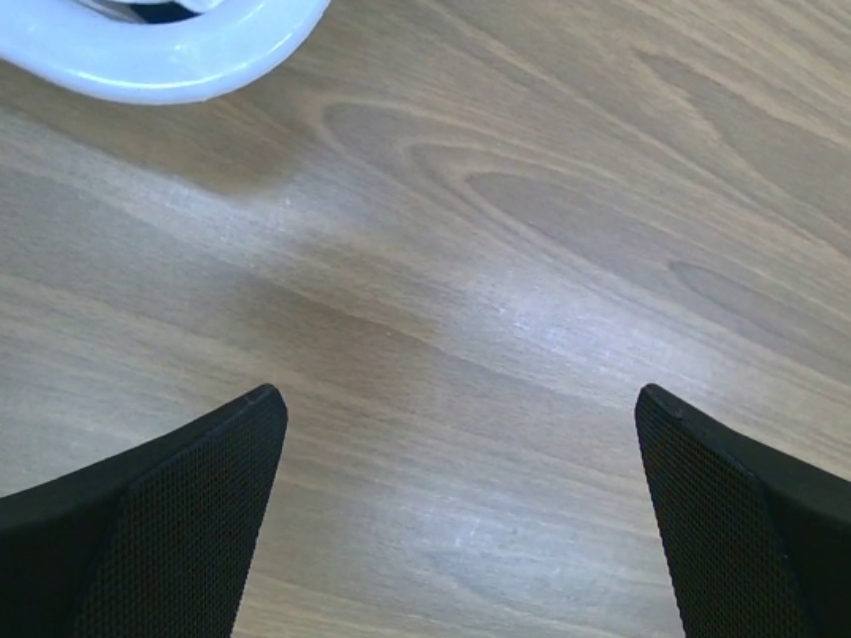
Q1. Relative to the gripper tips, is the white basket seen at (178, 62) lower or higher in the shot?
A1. higher

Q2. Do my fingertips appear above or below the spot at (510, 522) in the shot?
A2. above

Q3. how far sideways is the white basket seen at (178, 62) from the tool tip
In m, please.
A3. left: 0.050 m

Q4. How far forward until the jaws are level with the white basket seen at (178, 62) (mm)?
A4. 29 mm

